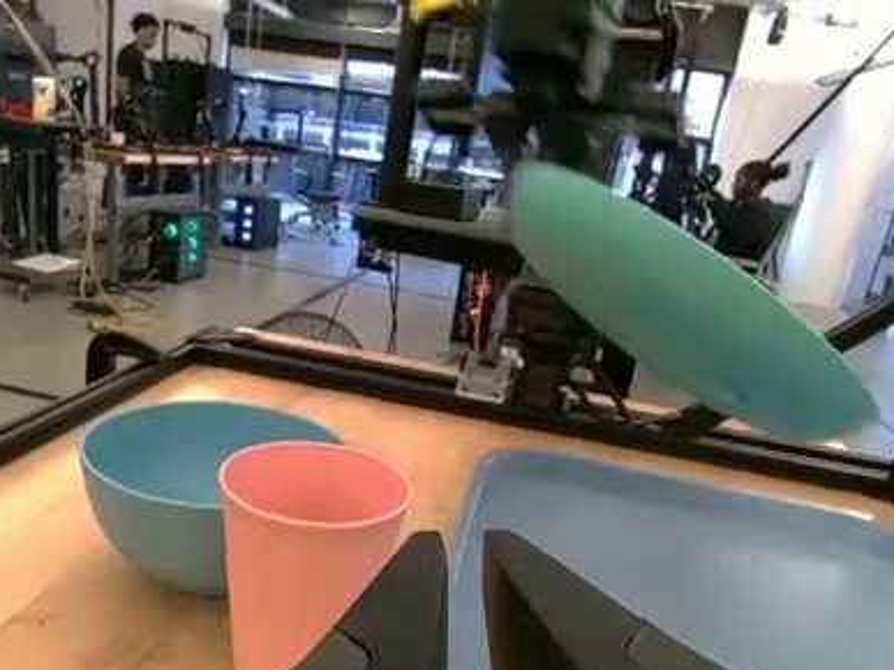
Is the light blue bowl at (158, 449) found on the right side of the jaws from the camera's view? Nope.
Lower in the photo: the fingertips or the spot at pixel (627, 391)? The fingertips.
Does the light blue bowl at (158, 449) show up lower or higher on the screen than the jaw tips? Higher.
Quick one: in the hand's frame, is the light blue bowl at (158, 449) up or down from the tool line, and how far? Down by 11.7 centimeters.
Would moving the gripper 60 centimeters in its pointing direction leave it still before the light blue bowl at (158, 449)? Nope.
